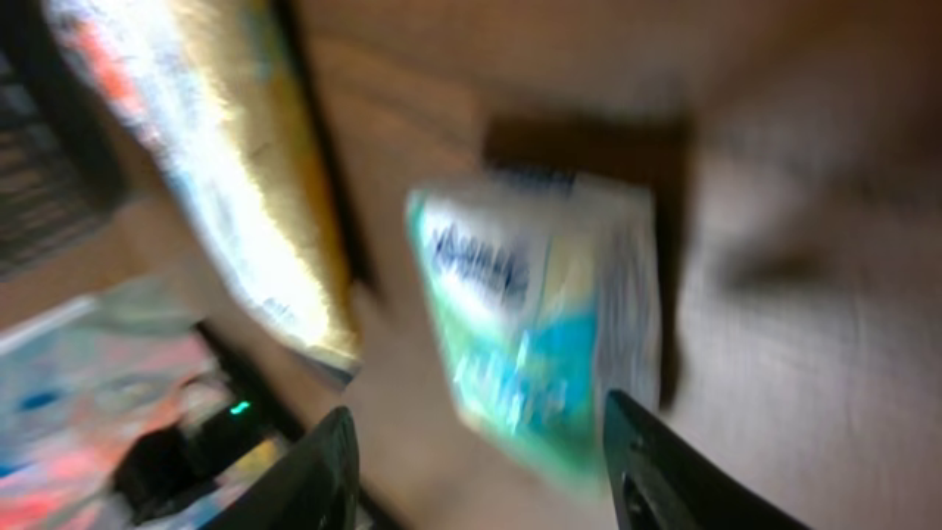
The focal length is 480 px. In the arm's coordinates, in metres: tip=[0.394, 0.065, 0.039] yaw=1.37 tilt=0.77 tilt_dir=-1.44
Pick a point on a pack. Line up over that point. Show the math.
Pack: pixel (537, 331)
Going straight down, the gripper lands at: (518, 387)
Error right in the image ≈ 0.000 m
Error up in the image ≈ 0.013 m
Image right, in the arm's axes = (cos(yaw), sin(yaw)) = (cos(1.37), sin(1.37)) = (0.199, 0.980)
Image up, in the arm's axes = (-sin(yaw), cos(yaw)) = (-0.980, 0.199)
Move = error right × image right + error up × image up = 0.000 × (0.199, 0.980) + 0.013 × (-0.980, 0.199) = (-0.013, 0.003) m
New position = tip + move = (0.394, 0.065) + (-0.013, 0.003) = (0.381, 0.068) m
Distance to move = √((-0.013)² + 0.003²) = 0.013 m
Lined up before the move (within 0.02 m)? 0.013 < 0.02, so yes
